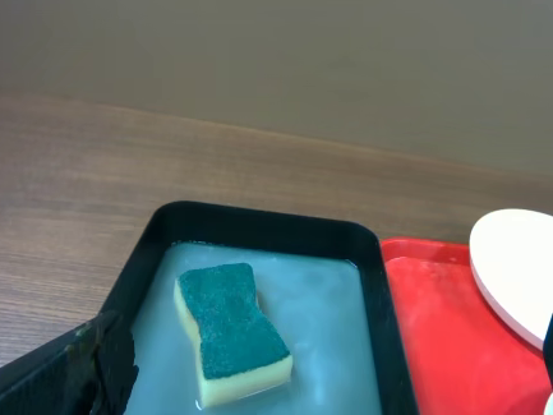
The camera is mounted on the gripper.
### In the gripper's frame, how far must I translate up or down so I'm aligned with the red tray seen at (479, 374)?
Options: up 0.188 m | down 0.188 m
down 0.188 m

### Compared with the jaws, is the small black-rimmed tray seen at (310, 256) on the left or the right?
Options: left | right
left

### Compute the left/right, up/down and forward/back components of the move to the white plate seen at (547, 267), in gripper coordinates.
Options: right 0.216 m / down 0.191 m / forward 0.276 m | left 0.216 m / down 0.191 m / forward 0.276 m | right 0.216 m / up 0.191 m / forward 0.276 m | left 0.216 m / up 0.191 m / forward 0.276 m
right 0.216 m / down 0.191 m / forward 0.276 m

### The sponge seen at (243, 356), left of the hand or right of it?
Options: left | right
left

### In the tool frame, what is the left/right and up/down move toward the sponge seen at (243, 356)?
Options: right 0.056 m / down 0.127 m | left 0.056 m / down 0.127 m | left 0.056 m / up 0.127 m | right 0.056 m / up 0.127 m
left 0.056 m / down 0.127 m

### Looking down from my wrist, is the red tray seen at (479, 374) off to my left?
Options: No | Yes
No

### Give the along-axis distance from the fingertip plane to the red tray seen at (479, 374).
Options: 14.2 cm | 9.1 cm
14.2 cm

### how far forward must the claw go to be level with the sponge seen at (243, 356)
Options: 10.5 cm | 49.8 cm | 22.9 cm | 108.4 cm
10.5 cm

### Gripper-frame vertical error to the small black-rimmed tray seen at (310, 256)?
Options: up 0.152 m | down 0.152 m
down 0.152 m

